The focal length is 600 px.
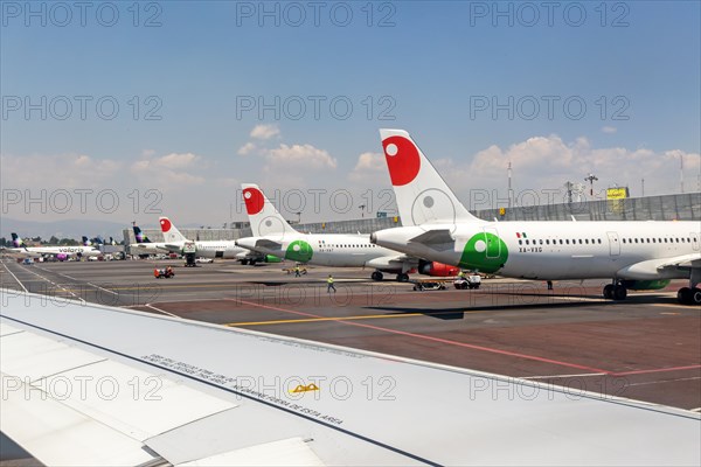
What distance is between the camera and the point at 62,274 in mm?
75312

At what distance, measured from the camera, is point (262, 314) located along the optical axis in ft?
92.1

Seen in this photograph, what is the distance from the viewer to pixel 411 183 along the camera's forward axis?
95.5ft

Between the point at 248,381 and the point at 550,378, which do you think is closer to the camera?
the point at 248,381

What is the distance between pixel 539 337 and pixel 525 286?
88.9 ft

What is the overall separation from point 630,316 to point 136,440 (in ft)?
87.6

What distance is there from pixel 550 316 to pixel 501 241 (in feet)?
13.8

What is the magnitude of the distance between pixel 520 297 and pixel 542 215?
3866cm

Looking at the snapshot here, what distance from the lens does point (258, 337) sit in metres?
6.64

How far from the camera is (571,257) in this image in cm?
3033

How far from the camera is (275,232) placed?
178 ft

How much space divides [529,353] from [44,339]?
1425 centimetres

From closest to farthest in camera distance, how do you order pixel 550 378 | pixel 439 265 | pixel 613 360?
pixel 550 378, pixel 613 360, pixel 439 265

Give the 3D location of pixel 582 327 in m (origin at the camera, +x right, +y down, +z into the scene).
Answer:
(8.96, 3.63, 23.11)

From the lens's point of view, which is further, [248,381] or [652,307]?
[652,307]

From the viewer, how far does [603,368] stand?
15.4m

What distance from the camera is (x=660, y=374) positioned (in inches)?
581

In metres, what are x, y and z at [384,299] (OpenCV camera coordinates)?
(2.07, 3.96, 35.94)

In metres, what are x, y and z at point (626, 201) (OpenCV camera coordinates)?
(28.92, -3.36, 62.62)

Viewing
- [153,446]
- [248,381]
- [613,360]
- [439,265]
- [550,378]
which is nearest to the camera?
[153,446]

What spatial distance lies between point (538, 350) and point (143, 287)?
37629 millimetres

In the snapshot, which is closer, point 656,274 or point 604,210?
point 656,274

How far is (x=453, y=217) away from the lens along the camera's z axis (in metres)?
29.5
